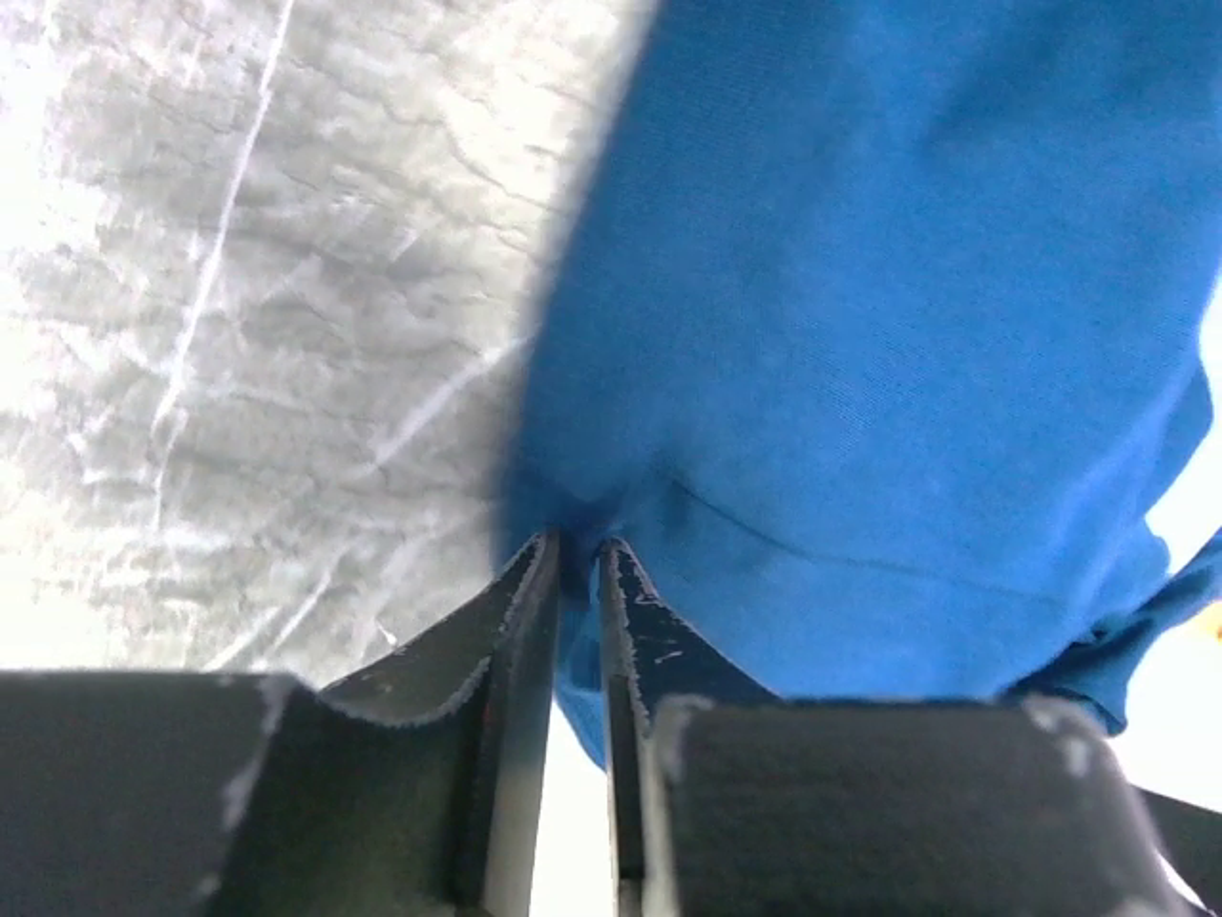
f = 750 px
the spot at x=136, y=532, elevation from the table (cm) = 0.0
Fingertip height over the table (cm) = 1.8
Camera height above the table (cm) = 11.9
